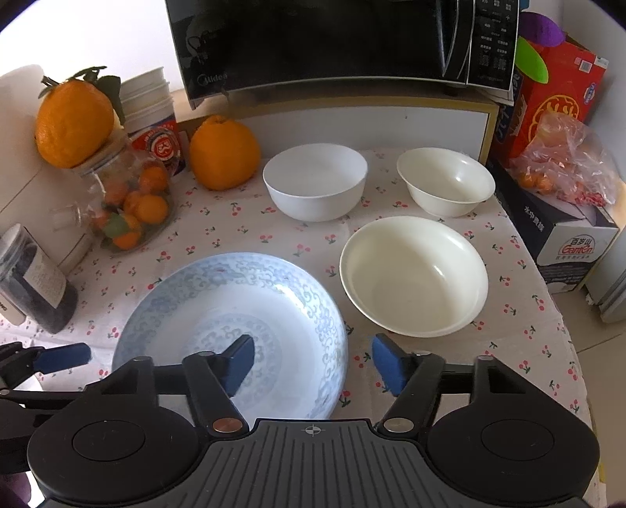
Can you tell me which is farther away, the cherry-print tablecloth near 471,343 or the white bowl near 314,182?
Answer: The white bowl
Which is further into the scene, the small cream bowl near 445,182 or the plates near 235,324?
Answer: The small cream bowl
what is distance of the wide cream bowl near 413,275 to the camera
Round it.
Answer: 0.25 m
